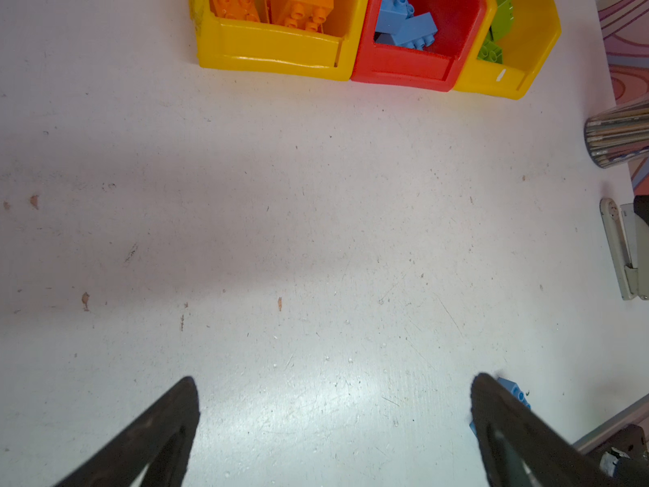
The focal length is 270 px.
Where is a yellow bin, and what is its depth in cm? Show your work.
Pixel: (237, 44)
Edges: (196, 40), (359, 40)
Apparent span = 359 - 196 = 163 px
Real span ~ 12.0 cm
Depth = focal length * real span / apparent span = 270 * 12.0 / 163 = 19.9 cm
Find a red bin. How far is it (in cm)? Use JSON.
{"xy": [386, 65], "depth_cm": 24.1}
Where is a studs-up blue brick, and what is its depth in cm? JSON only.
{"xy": [418, 29], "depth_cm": 26.6}
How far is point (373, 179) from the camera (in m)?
0.27
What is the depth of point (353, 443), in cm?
22.7
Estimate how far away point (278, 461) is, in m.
0.20
